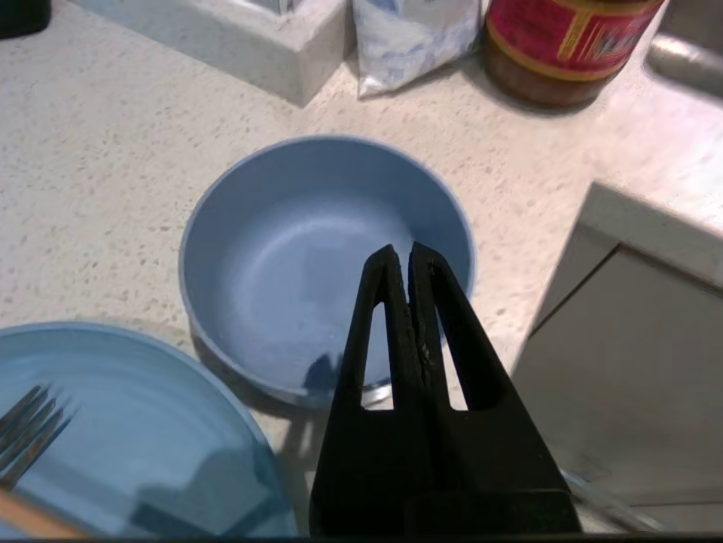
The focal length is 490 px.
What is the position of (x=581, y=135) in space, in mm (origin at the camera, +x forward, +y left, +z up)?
(318, -144, 90)

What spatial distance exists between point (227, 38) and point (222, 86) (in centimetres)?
3.5

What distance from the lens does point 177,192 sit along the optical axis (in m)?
0.286

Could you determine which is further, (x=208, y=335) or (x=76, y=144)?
(x=76, y=144)

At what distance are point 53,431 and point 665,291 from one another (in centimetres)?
39.3

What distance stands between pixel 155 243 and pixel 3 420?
10.9 centimetres

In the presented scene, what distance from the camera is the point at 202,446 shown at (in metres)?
0.205

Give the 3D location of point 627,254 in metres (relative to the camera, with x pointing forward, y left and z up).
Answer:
(0.343, -0.189, 0.012)

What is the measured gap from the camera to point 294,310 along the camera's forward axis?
248mm

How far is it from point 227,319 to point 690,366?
0.402m

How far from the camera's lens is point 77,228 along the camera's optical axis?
27.2cm

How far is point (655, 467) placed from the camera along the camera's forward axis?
2.060 feet

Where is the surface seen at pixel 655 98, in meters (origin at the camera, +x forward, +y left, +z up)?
(0.337, -0.205, 0.121)

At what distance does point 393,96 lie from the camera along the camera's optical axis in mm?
326

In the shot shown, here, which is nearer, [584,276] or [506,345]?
[506,345]

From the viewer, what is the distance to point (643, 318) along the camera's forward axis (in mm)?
393

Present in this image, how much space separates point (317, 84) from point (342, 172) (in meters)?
0.100

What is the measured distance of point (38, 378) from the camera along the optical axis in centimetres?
21.1

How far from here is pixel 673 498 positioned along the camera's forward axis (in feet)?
2.267

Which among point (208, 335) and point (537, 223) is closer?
point (208, 335)

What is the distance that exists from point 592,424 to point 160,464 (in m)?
0.552
